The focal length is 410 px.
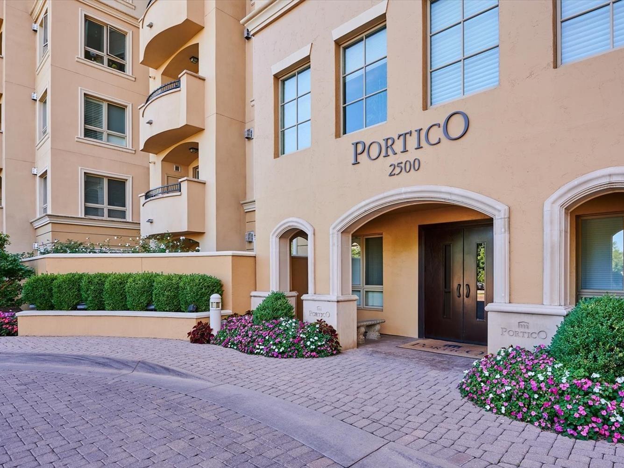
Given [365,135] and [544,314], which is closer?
[544,314]

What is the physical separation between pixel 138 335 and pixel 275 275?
3.69 meters

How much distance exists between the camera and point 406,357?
763 cm

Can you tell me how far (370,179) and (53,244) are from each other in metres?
11.4

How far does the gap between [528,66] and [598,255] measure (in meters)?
3.27

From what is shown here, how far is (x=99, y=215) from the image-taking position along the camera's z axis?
16.8 meters

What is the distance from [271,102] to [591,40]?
6.79 m

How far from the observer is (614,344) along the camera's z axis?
4257 millimetres

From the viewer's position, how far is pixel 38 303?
11.0m

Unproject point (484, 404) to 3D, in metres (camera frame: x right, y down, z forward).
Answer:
(2.11, 2.09, 4.89)

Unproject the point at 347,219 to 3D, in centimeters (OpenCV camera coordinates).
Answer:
(71, -29, 805)

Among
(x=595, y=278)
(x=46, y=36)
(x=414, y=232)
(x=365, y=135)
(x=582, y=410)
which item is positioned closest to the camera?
(x=582, y=410)

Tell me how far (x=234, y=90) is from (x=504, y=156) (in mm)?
9757

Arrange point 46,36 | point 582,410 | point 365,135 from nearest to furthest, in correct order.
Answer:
point 582,410 < point 365,135 < point 46,36

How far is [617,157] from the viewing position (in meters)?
4.86

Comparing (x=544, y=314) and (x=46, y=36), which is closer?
(x=544, y=314)

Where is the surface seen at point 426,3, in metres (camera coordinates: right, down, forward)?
(2.00, -4.02, 7.03)

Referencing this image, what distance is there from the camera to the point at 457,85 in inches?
264

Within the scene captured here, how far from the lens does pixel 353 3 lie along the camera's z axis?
812 cm

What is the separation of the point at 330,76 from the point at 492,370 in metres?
6.44

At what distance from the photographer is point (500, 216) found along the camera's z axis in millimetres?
5858

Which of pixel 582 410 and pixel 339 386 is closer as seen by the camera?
pixel 582 410

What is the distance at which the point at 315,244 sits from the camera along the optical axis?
8.82 metres
